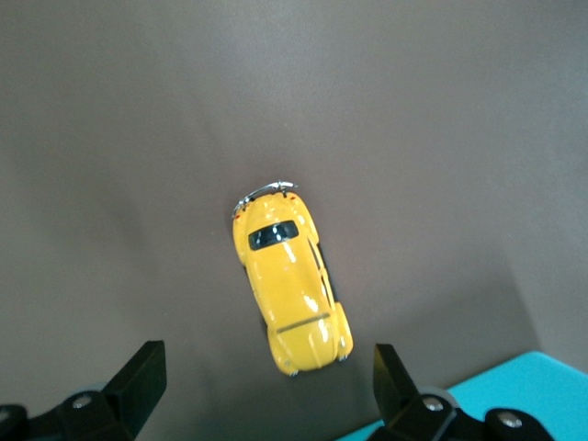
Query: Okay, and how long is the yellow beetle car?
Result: around 10.8 cm
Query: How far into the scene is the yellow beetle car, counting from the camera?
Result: Close to 18.7 cm.
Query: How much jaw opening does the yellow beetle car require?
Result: I'd estimate 4.1 cm.
